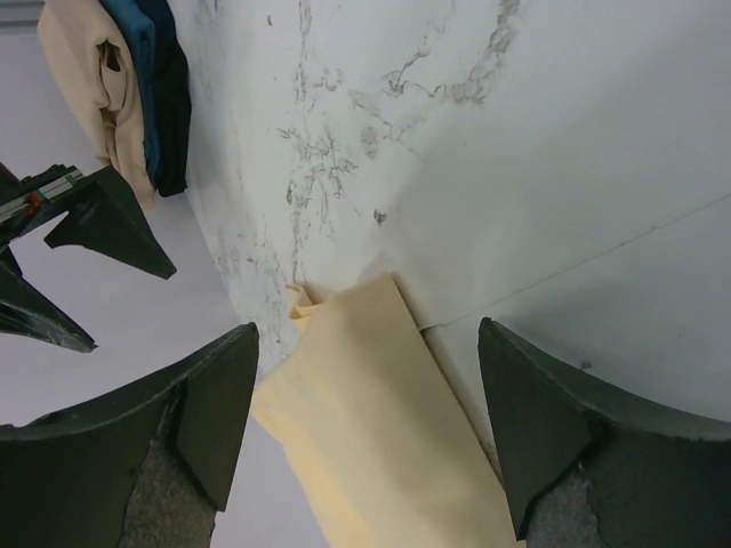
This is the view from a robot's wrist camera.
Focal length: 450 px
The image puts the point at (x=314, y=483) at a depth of 305 mm.
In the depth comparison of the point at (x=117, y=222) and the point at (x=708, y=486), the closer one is the point at (x=708, y=486).
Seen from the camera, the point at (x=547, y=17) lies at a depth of 104 mm.
